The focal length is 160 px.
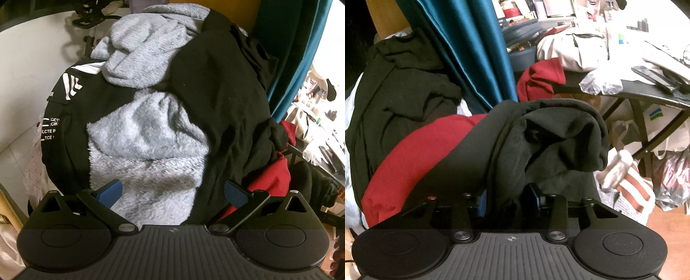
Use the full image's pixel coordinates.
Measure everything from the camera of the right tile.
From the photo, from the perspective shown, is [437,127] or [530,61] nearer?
[437,127]

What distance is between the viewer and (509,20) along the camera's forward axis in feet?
1.54

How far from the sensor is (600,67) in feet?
1.02

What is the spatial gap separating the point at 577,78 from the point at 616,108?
0.65 m

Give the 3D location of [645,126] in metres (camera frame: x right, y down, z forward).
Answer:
(0.458, -0.083, 0.399)

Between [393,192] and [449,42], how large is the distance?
10.38 inches

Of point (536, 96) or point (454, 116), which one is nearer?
point (454, 116)

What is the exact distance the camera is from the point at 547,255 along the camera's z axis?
4.5 centimetres

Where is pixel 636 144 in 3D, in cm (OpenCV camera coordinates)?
(63.3, -3.2, 62.8)

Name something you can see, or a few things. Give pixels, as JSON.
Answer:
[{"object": "table", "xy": [647, 95]}, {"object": "bunched garment", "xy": [552, 138]}]

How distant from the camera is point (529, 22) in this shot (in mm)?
397

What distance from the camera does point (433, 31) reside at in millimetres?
222

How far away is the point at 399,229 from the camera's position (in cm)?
5.1

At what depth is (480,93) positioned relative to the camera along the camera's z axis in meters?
0.38

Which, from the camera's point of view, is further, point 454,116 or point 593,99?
point 593,99

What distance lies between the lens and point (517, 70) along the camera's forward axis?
0.43 metres

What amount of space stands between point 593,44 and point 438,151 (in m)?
0.42

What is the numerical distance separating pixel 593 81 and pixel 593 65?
2.65 inches
